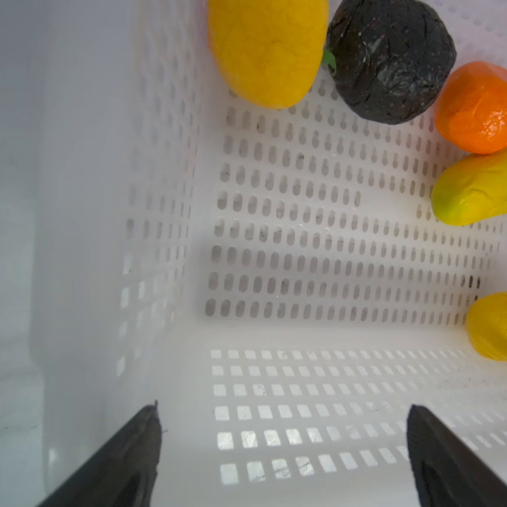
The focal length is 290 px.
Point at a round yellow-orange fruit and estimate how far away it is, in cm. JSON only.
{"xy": [266, 37], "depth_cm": 13.8}
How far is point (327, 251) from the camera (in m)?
0.21
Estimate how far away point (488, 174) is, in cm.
20.0
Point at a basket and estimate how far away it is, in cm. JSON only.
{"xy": [257, 287], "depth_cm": 19.9}
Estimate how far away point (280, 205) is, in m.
0.20
